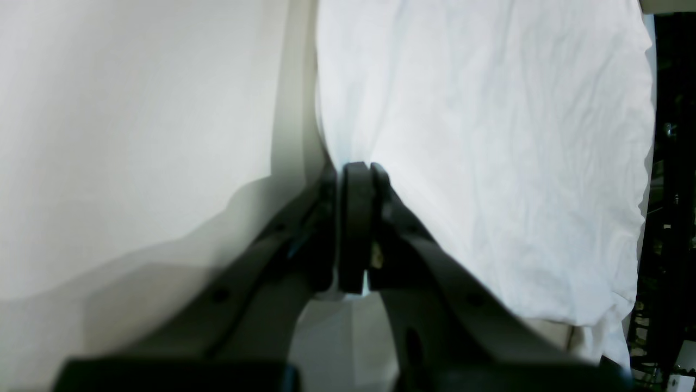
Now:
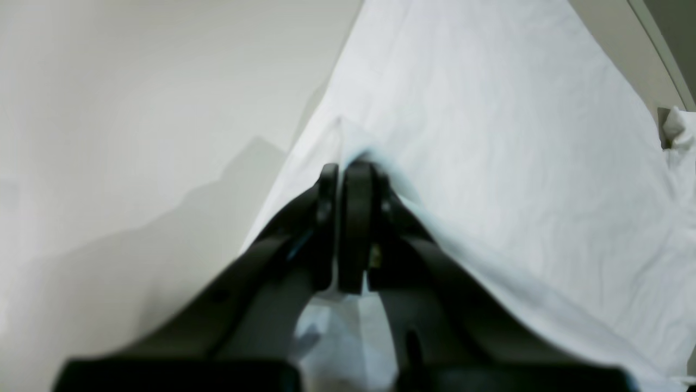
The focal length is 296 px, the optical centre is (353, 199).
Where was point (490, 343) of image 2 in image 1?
on the gripper
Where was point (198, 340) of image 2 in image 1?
on the gripper
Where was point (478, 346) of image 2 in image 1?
on the gripper
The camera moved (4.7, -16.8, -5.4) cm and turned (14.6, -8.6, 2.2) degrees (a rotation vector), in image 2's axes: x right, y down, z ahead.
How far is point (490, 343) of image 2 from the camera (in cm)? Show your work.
Same point in image 1: it moves with the camera, so can't triangulate
Depth ≈ 5.2 cm
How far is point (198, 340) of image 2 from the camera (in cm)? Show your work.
Same point in image 1: it moves with the camera, so can't triangulate
Depth ≈ 5.1 cm
